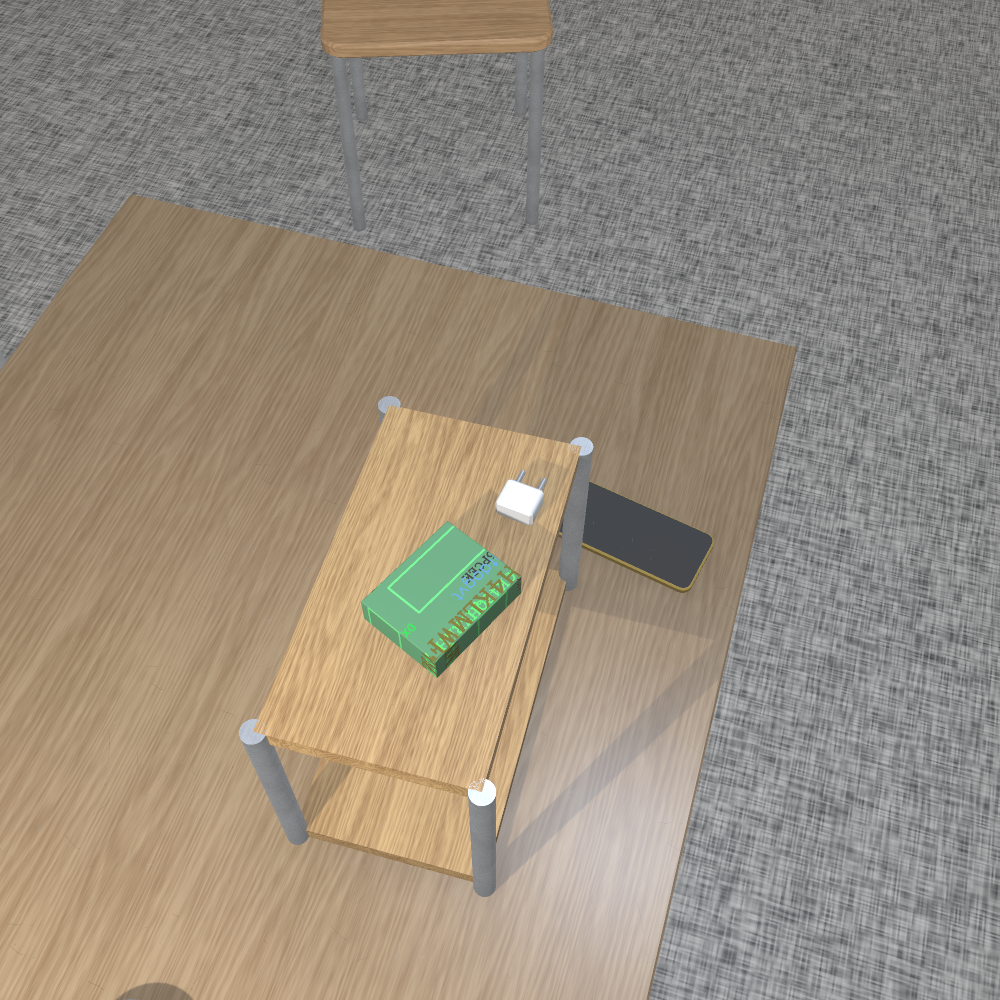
how much behind the charger near (520, 500) is the phone near (643, 539)
No need to be exact. Answer: Approximately 10 in.
how much behind the spot at pixel (632, 515) is the spot at pixel (433, 252)
No need to be exact. Answer: Approximately 51 in.
closer one? the spot at pixel (574, 891) / the box near (441, 598) Answer: The box near (441, 598).
Is the gap between the camera and the spot at pixel (452, 806) smaller than 20 in? (yes/no) Answer: No.
Tell me how far it is between the charger near (520, 500) and the box near (441, 598). No need to be exact. Answer: Approximately 4 in.
